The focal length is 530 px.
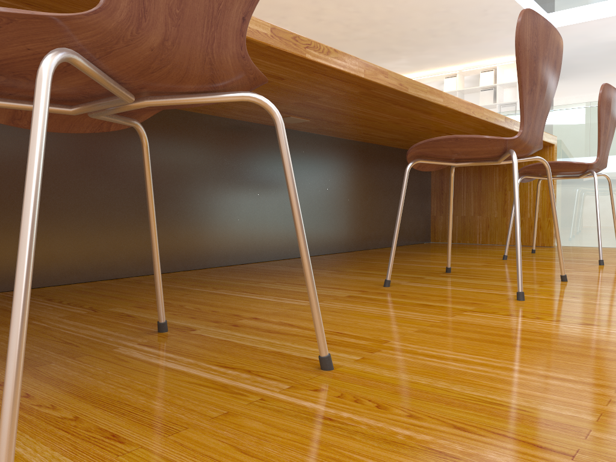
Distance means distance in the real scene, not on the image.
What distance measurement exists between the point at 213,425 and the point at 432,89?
4.73 ft

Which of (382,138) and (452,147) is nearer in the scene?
(452,147)

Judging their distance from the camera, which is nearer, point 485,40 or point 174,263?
point 174,263

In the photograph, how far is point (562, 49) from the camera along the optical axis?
4.92 feet

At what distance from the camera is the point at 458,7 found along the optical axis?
702 centimetres

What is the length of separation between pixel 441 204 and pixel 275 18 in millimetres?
5297

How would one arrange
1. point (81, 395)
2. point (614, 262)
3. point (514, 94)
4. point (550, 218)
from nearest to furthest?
1. point (81, 395)
2. point (614, 262)
3. point (550, 218)
4. point (514, 94)

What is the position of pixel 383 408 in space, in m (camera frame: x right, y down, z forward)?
(0.08, 0.19, 0.58)

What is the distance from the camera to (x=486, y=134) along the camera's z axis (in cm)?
248

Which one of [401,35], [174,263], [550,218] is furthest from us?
[401,35]

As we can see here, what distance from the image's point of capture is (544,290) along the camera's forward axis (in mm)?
1400

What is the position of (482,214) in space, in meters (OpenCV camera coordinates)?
(1.04, -0.10, 3.16)

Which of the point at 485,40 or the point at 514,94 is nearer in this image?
the point at 485,40

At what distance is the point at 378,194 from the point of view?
9.41 ft

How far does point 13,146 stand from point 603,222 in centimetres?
281

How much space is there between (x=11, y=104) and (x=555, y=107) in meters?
8.17

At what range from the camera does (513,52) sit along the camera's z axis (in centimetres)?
867

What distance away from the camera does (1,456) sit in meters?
0.40

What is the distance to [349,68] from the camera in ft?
4.44

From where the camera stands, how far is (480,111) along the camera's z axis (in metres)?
2.05

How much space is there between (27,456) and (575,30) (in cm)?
881

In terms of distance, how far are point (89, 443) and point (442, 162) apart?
1.24 meters

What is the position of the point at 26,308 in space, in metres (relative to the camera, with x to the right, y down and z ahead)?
(-0.22, 0.06, 0.42)
